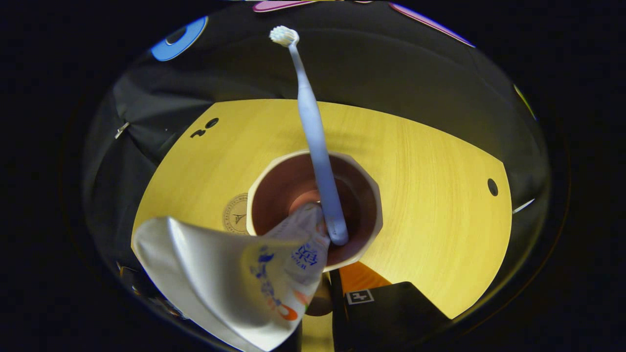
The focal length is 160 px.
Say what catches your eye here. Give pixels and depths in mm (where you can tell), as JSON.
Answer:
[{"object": "coaster", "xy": [236, 215], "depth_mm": 252}, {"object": "cup", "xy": [259, 186], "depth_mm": 92}, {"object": "white toothpaste tube", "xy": [229, 279]}, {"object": "toothbrush", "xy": [313, 132], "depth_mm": 77}]

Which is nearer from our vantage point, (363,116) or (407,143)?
(407,143)

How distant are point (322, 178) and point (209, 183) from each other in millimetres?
317

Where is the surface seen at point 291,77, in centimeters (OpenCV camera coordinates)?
(-5.4, -28.7, 30.7)

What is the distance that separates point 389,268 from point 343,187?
19.1 cm

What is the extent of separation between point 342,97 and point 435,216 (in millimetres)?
370

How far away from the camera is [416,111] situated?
28.9 cm

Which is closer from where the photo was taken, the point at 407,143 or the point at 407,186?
the point at 407,186

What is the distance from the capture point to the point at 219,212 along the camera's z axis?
0.845ft

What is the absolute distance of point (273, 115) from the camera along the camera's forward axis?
381 millimetres

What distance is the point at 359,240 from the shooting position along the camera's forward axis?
8.1 centimetres

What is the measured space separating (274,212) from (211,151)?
35.1 centimetres

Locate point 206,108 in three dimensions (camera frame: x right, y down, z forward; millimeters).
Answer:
(-466, -359, 502)

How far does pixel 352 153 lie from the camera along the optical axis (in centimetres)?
29.5

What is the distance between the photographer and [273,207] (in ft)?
0.352

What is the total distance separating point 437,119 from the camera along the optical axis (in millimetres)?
273

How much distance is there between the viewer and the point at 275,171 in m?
0.097

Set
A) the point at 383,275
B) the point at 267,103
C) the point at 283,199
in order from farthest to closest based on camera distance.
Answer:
the point at 267,103 > the point at 383,275 > the point at 283,199
